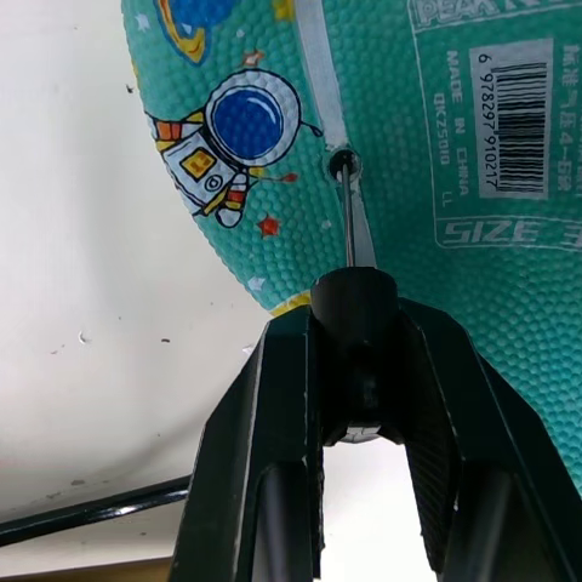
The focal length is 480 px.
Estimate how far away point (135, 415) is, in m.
0.161
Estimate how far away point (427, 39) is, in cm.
9.0
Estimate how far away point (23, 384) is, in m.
0.141
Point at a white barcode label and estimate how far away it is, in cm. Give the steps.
Position in the image: (512, 73)
Endpoints: (511, 43), (511, 198)
Span in pixels = 198 − 43 = 155 px
Real span ≈ 3.1 cm
Distance = focal length × real span ÷ span in pixels = 480 × 3.1 ÷ 155 = 9.6 cm
